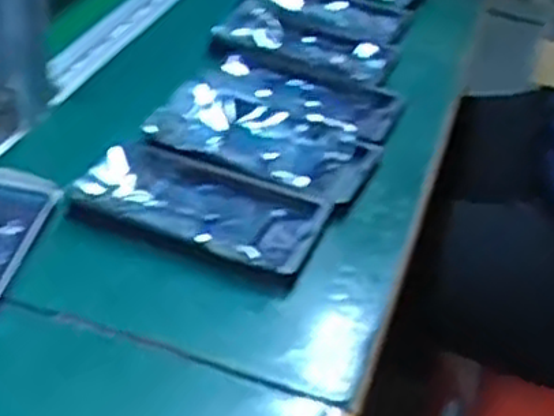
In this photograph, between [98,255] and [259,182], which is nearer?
[98,255]

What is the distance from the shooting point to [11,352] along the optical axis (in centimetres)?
48.9

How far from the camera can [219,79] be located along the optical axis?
77.3cm

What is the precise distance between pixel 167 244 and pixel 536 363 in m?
0.48

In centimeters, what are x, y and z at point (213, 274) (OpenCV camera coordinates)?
(-4.1, 4.3, 57.7)

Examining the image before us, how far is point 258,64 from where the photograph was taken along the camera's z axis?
2.680ft

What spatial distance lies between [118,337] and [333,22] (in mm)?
505

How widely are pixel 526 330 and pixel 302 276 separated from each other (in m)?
0.39

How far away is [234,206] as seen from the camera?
0.62 meters

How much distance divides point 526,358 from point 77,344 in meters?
0.55

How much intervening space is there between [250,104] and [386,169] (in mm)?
126

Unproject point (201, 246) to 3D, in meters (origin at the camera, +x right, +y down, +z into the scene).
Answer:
(-0.049, 0.025, 0.583)

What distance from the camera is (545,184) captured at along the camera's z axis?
3.018 feet

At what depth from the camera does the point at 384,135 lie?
2.348 feet

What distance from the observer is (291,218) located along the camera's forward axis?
2.034ft

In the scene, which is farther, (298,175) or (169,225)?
(298,175)

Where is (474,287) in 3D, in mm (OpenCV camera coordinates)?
(196, 79, 910)

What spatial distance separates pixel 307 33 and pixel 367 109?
6.49 inches

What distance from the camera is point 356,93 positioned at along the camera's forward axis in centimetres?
79.5

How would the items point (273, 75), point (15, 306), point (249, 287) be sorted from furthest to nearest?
point (273, 75) → point (249, 287) → point (15, 306)

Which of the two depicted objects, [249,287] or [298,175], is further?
[298,175]

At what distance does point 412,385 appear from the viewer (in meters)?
1.16

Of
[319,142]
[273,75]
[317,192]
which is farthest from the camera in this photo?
[273,75]
